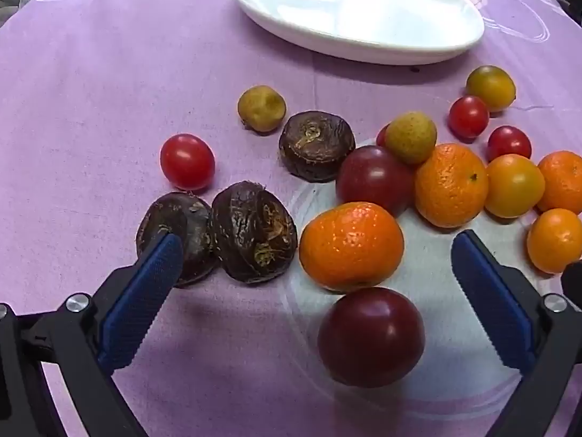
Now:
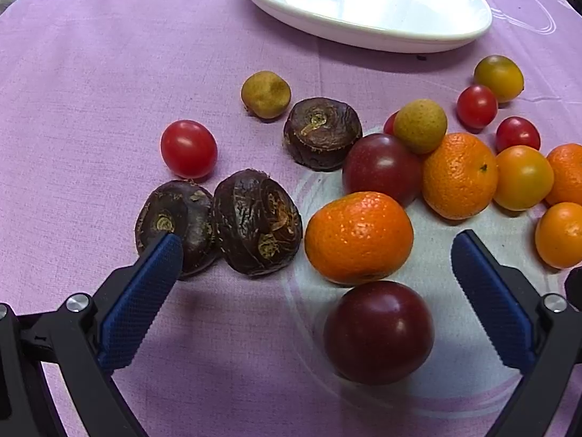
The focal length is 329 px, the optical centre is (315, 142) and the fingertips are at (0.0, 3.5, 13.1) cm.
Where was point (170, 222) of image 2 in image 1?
[170, 230]
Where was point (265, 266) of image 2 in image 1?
[261, 274]
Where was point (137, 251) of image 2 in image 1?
[138, 257]
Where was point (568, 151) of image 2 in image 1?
[560, 158]
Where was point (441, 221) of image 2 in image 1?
[433, 229]
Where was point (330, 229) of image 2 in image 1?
[323, 238]
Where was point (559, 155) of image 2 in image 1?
[550, 162]
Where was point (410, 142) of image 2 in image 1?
[401, 153]
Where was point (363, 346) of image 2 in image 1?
[356, 351]
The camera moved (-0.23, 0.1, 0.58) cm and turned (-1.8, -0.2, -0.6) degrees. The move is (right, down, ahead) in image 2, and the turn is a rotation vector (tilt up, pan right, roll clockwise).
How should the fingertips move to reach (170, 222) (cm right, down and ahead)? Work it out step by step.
In image 1: (170, 230)
Lens distortion: too large to triangulate
Depth ≈ 12.4 cm
Right of the camera ≈ -6.0 cm
Down from the camera ≈ 3.3 cm
From the fingertips = (right, down, depth) - fingertips = (-6.0, 3.3, 12.4) - (0.0, 3.5, 13.1) = (-6.0, -0.2, -0.7) cm
If I closed now, would that point be between the fingertips? no
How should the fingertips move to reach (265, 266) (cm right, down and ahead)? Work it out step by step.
In image 1: (261, 274)
Lens distortion: small
Without the rotation = (261, 274) rotated by (1.8, 0.2, 0.6) degrees = (262, 262)
Parallax in y = 262 - 266 = -4 px, too small to triangulate
Depth ≈ 11.6 cm
Right of the camera ≈ -1.9 cm
Down from the camera ≈ 4.6 cm
From the fingertips = (right, down, depth) - fingertips = (-1.9, 4.6, 11.6) - (0.0, 3.5, 13.1) = (-1.9, 1.1, -1.5) cm
If I closed now, would that point be between the fingertips? yes
